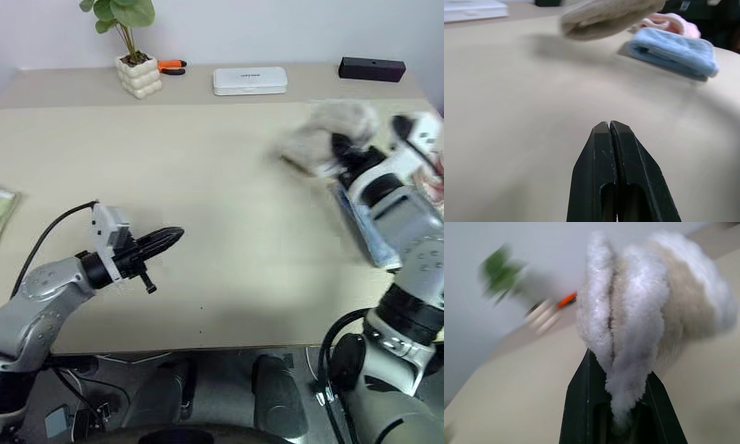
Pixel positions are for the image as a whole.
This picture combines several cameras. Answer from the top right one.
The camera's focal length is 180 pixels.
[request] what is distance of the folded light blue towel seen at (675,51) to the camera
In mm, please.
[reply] approximately 341 millimeters
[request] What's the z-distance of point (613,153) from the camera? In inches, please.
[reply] approximately 2.8 inches
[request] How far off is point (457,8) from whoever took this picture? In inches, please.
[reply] approximately 14.8 inches
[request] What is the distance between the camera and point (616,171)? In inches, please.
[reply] approximately 2.5 inches
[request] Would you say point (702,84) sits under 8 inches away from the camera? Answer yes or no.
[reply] no
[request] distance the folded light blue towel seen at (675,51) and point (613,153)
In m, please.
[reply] approximately 0.335 meters
